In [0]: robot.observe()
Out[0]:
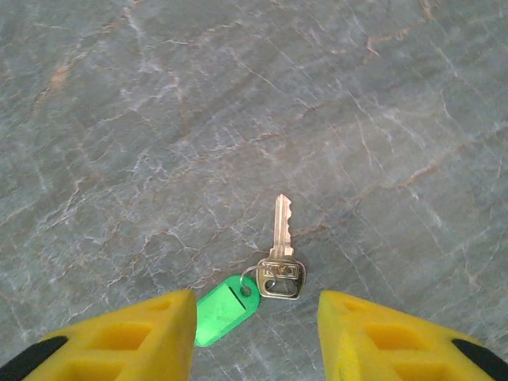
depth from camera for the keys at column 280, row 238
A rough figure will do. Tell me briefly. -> 6 inches from the camera.
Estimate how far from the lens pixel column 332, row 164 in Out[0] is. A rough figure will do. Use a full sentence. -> The camera is 6 inches from pixel column 332, row 164 in Out[0].
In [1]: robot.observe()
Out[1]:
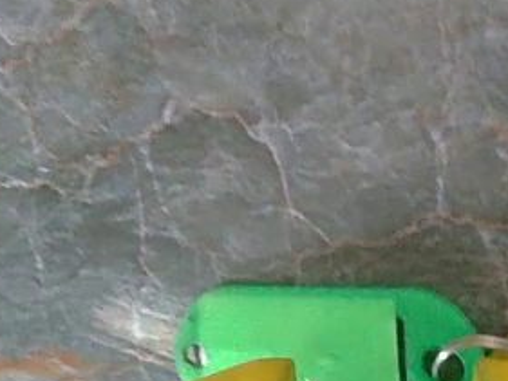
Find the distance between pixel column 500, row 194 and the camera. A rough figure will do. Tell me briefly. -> Roughly 4 inches.
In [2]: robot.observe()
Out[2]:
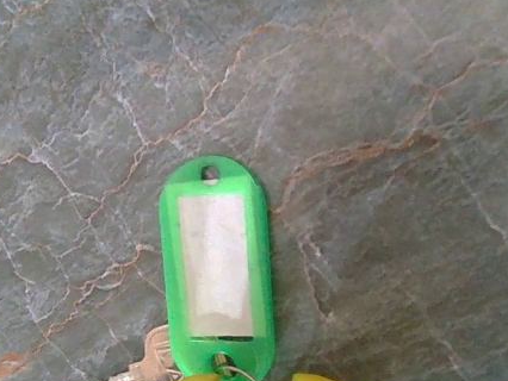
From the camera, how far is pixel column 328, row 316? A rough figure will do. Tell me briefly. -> The depth is 4 inches.
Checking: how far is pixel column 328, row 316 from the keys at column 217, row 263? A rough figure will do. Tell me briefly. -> They're about 1 inch apart.
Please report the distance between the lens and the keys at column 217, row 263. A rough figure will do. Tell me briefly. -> Approximately 4 inches.
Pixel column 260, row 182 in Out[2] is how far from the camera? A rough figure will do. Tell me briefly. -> Looks like 4 inches.
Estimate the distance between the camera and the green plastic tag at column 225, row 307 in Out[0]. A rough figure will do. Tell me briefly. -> About 6 inches from the camera.
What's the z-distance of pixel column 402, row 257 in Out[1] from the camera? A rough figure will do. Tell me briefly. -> The depth is 4 inches.
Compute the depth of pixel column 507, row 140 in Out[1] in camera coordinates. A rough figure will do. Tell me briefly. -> I'd estimate 4 inches.
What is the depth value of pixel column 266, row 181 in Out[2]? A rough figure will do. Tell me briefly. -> It's about 4 inches away.
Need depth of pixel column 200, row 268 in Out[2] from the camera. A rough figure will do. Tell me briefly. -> That's 4 inches.
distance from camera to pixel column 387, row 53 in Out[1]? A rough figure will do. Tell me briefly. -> It's 4 inches away.
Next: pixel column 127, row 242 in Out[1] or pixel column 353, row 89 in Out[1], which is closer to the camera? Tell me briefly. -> Going with pixel column 353, row 89 in Out[1].
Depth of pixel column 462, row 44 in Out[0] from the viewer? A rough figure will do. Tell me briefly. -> About 6 inches from the camera.
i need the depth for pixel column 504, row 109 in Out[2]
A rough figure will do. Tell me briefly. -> Its depth is about 3 inches.
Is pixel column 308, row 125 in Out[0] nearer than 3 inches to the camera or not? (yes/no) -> no
